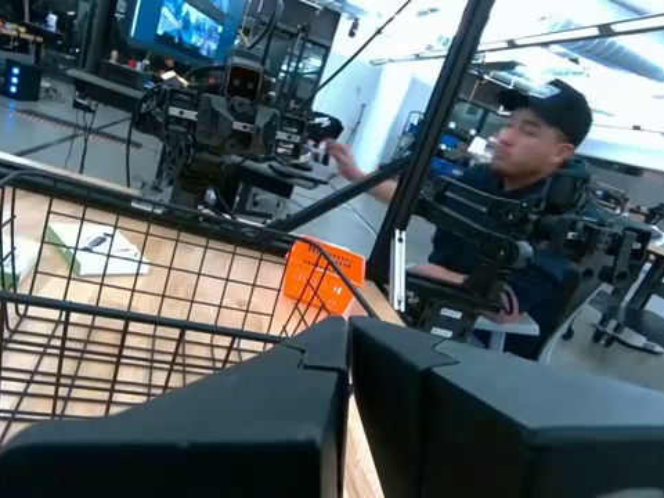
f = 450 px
**From the camera, how far is point (58, 223)?
a. 0.3 m
b. 1.1 m
c. 0.6 m
d. 1.9 m**
c.

**What's the camera depth reading for point (390, 129)?
a. 4.7 m
b. 8.8 m
c. 16.6 m
d. 2.5 m**
a.

**Depth comparison between point (60, 260) and point (477, 115): which is farther?
a. point (60, 260)
b. point (477, 115)**
b.

**What's the depth to point (2, 126)?
a. 1.8 m
b. 3.8 m**
b.

**Which one is deeper in the image, point (616, 119) or point (114, 29)?
a. point (114, 29)
b. point (616, 119)**
b.

**Find the distance between point (477, 115) and point (390, 129).
a. 2.2 m
b. 0.9 m
c. 0.6 m
d. 1.4 m**
b.

**Give the 3D distance separating point (60, 260) and point (616, 119).
a. 5.4 m
b. 3.0 m
c. 1.6 m
d. 9.9 m**
a.

**distance point (114, 29) and point (58, 223)
a. 0.9 m
b. 2.0 m**
a.

